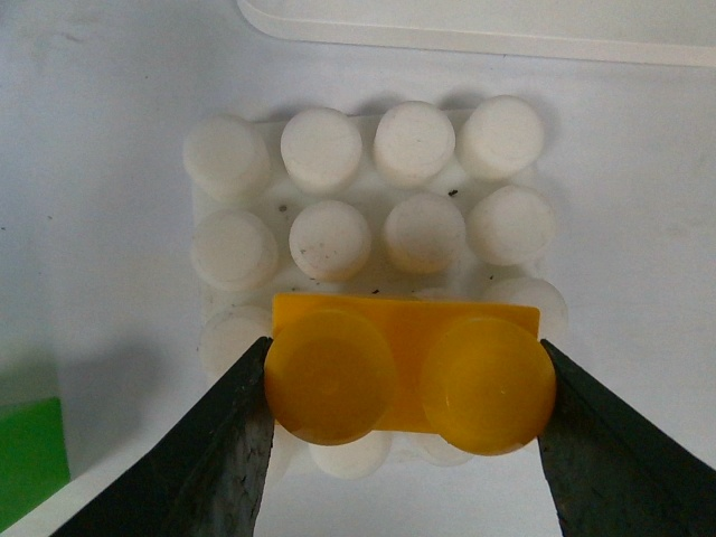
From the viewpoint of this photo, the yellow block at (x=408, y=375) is 9.8 cm away.
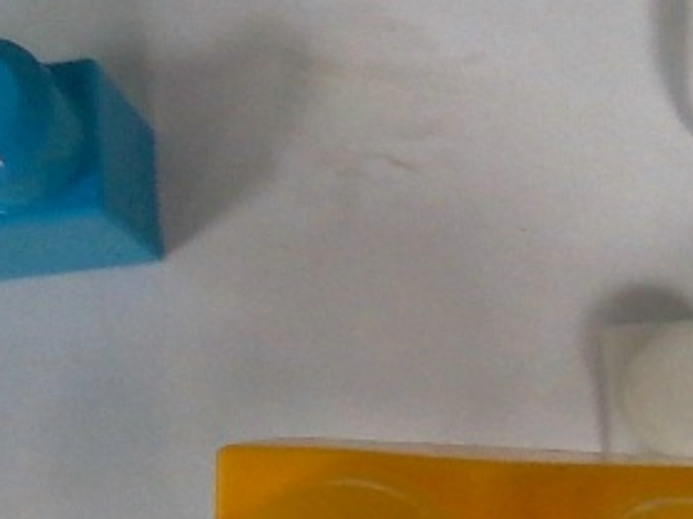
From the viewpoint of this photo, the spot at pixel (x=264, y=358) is 22.1 cm away.
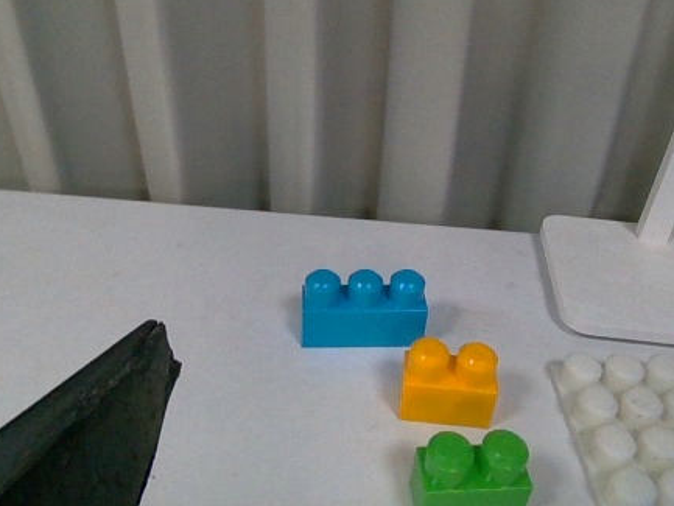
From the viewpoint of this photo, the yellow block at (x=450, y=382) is 42.3 cm away.
